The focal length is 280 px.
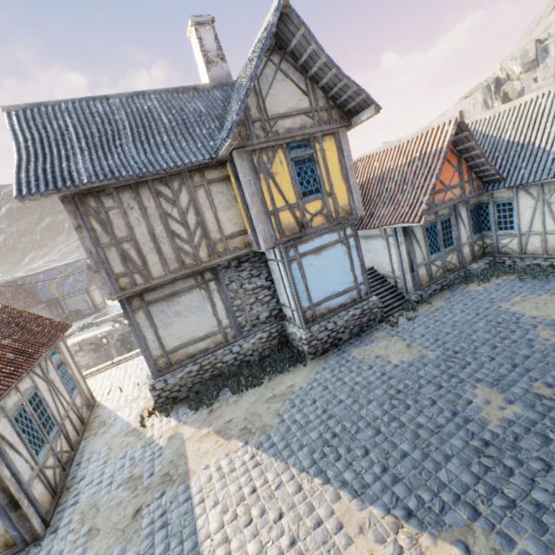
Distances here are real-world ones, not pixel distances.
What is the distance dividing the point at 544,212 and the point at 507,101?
4041 centimetres

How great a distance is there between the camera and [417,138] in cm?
1059

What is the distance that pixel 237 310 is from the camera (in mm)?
10000

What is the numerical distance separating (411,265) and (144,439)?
10.8 meters

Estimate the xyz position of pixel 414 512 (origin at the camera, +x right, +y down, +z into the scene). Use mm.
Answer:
(2169, 3702, 4379)

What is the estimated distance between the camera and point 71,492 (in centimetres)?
682

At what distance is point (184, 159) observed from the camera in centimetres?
791

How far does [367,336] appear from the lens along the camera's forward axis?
9750 millimetres

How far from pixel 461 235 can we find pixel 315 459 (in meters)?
10.8

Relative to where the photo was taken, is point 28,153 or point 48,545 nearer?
point 48,545

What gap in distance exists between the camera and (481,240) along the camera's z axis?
12.4 m

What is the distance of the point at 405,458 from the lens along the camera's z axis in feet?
17.2

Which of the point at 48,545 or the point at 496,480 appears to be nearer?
the point at 496,480

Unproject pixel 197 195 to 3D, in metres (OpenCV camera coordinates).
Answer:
(-2.46, -2.51, 8.50)

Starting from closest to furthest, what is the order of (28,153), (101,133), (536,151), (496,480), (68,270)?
(496,480) → (28,153) → (101,133) → (536,151) → (68,270)

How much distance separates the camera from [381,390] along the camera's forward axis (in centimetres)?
709

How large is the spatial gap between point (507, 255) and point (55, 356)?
58.1ft

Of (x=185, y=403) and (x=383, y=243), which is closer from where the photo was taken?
(x=185, y=403)

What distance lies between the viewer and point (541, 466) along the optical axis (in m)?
4.47

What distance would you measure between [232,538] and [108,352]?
20.8m

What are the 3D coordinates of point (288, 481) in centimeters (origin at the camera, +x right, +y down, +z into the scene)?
(21, 403, 547)

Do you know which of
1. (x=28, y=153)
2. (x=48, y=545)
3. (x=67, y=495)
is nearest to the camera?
(x=48, y=545)

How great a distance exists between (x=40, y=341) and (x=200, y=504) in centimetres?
753
